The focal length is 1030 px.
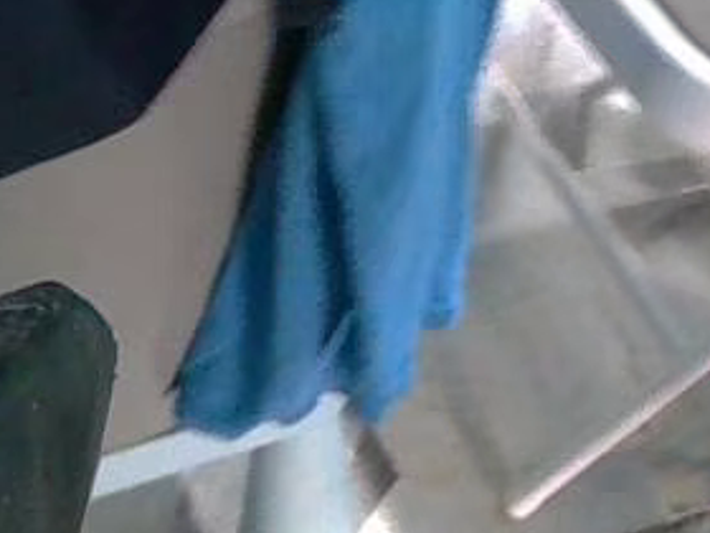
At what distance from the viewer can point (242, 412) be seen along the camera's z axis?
41.3 cm

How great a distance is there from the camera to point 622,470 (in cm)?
83.7

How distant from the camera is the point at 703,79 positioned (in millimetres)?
484

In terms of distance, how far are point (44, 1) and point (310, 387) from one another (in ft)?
0.768

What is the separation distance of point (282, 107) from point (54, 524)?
0.226 m

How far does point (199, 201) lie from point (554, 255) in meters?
0.665

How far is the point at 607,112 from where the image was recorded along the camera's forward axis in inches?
41.48

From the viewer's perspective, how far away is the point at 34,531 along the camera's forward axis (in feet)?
0.263

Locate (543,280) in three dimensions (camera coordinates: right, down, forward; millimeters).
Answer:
(170, 14, 930)

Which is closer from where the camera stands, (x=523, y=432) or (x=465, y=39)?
(x=465, y=39)

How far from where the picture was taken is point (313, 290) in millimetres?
354

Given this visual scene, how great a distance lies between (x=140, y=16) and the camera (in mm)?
217

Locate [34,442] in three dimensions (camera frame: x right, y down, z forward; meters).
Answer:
(-0.025, 0.014, 0.081)

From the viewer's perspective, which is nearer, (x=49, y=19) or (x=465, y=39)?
(x=49, y=19)

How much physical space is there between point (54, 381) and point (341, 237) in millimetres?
251

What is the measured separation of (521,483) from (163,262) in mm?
520

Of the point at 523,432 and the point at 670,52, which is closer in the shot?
the point at 670,52

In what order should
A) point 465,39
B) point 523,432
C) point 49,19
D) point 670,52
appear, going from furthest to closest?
point 523,432, point 670,52, point 465,39, point 49,19

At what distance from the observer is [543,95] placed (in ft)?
3.468

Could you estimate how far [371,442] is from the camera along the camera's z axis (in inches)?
32.38

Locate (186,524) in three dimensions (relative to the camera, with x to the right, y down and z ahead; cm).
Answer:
(-12.7, 19.5, 76.6)

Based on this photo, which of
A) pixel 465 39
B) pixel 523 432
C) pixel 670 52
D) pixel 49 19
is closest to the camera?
pixel 49 19

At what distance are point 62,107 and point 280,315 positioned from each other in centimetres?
16.2
